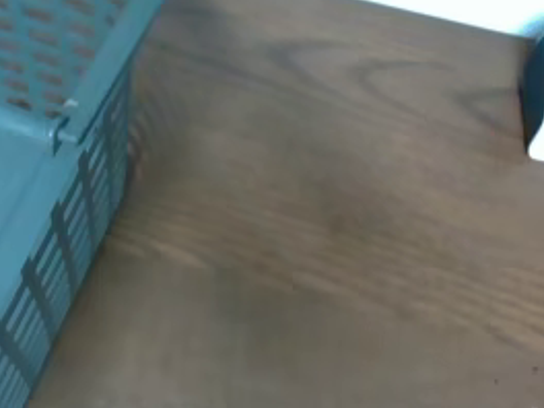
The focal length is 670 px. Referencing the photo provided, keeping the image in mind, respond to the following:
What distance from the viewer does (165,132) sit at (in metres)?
0.65

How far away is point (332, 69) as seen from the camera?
704mm

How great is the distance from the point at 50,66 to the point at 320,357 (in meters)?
0.32

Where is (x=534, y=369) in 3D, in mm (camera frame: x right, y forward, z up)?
(225, 583, -143)

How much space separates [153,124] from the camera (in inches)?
25.52

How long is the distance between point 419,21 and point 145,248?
0.39 metres

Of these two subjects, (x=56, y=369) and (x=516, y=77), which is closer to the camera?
(x=56, y=369)

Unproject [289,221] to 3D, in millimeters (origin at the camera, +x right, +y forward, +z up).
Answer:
(15, 618, -17)

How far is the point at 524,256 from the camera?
0.63m

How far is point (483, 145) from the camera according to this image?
0.68 metres

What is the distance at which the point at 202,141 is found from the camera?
646mm

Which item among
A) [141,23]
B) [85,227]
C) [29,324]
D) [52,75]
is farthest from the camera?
[52,75]

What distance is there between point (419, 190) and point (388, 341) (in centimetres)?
15.4

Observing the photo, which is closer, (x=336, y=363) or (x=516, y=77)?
(x=336, y=363)

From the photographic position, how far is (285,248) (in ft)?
1.99

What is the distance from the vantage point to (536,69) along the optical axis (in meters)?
0.68

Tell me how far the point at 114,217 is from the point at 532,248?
0.39 metres

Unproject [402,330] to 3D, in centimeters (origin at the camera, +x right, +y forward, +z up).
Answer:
(11.2, 58.5, -11.0)

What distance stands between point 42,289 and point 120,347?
178 mm

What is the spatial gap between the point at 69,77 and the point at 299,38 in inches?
11.08

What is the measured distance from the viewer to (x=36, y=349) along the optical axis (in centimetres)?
44.2

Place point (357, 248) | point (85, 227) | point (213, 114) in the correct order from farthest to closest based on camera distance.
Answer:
point (213, 114) → point (357, 248) → point (85, 227)

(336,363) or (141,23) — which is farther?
(336,363)
